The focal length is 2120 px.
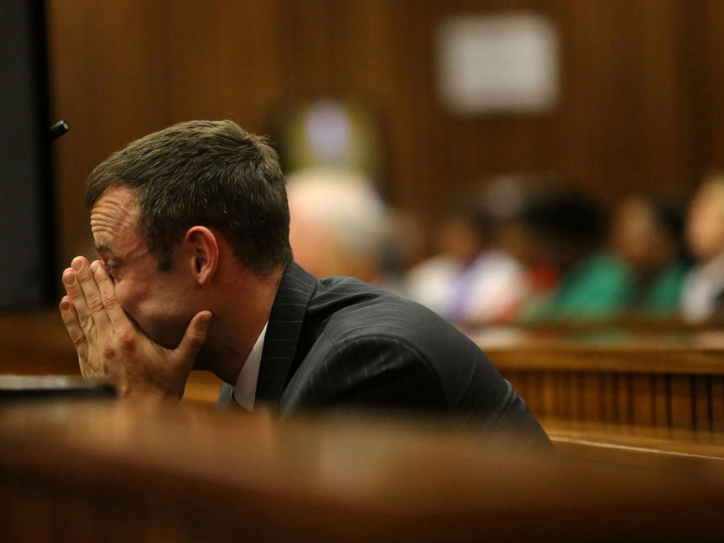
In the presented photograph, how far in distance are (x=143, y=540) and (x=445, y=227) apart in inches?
539

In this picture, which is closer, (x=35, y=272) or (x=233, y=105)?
(x=35, y=272)

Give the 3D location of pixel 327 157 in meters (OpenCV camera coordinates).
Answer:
(-0.23, -0.77, 14.34)

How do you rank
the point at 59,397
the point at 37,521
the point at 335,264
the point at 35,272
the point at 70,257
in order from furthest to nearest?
the point at 70,257, the point at 335,264, the point at 35,272, the point at 59,397, the point at 37,521

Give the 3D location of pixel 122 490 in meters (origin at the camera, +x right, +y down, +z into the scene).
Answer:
(-0.13, 0.12, 1.16)

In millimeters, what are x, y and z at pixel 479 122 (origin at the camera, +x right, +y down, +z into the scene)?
(838, -1065, 15137)

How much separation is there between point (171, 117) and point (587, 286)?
9.63 ft

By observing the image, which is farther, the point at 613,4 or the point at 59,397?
the point at 613,4

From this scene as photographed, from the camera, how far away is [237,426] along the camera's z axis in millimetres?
1409

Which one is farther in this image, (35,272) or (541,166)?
(541,166)

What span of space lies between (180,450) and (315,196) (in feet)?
20.9

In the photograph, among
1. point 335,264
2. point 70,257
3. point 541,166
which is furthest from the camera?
point 541,166

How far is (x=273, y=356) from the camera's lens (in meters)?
3.06

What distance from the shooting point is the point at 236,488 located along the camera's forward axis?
1.02m

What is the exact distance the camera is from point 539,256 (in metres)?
11.8

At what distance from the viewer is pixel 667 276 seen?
11821 mm

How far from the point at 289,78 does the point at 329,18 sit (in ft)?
1.87

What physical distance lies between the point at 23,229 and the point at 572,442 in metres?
0.97

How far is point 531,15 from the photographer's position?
15.2m

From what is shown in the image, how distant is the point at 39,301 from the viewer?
9.78ft

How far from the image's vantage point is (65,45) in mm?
13187

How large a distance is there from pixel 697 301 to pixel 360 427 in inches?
356

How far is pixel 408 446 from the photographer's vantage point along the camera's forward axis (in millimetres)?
1172
